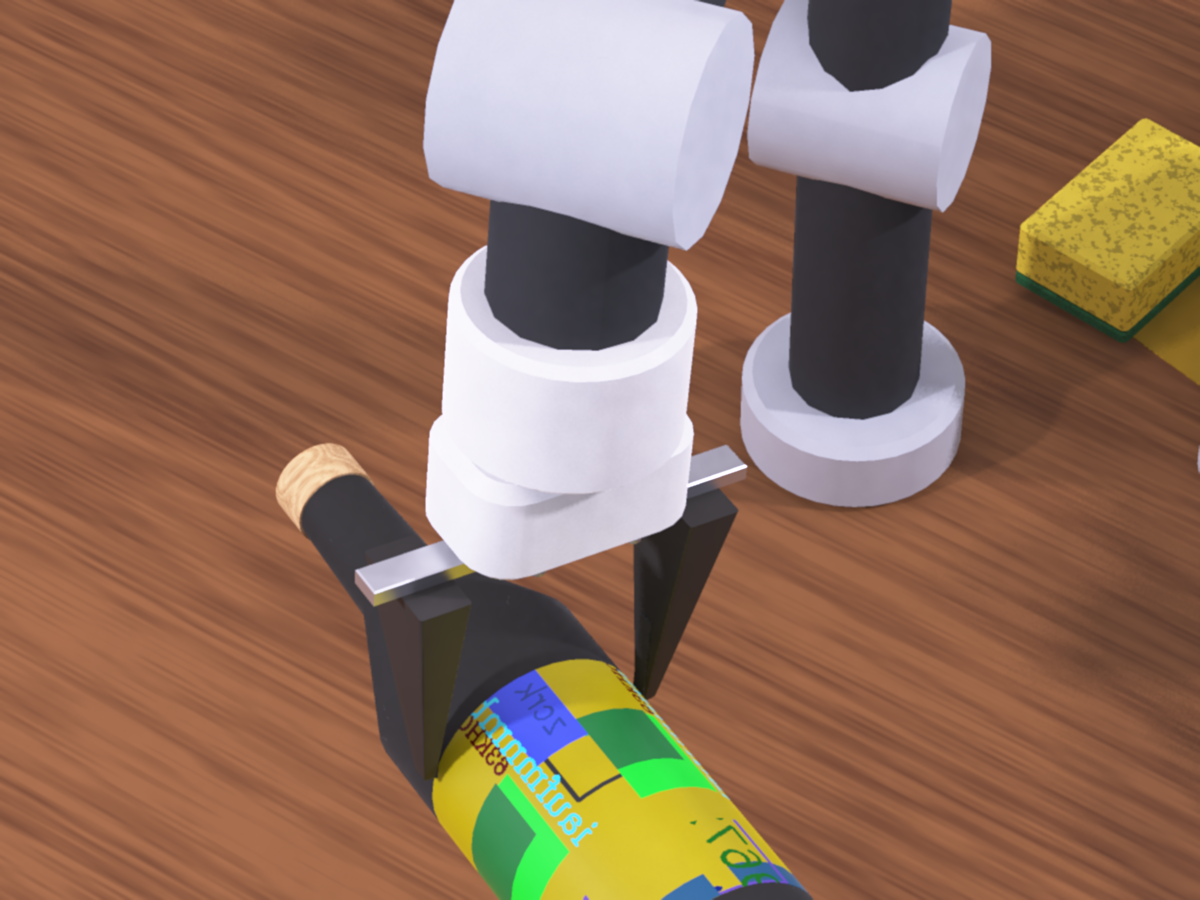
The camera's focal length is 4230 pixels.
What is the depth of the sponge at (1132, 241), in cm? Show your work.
True size ≈ 6.5 cm
Edges: (1074, 178), (1179, 292)
Size in the image = √((1179 - 1074)² + (292 - 178)²) = 155 px
Distance = focal length · true size / size in the image = 4230 · 6.5 / 155 = 177.4 cm
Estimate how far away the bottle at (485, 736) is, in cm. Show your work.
True size ≈ 7.4 cm
Edges: (418, 793), (596, 642)
Size in the image = √((596 - 418)² + (793 - 642)²) = 233 px
Distance = focal length · true size / size in the image = 4230 · 7.4 / 233 = 134.3 cm
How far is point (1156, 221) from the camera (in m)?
1.763
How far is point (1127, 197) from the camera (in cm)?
177.2
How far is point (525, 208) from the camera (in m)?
1.197
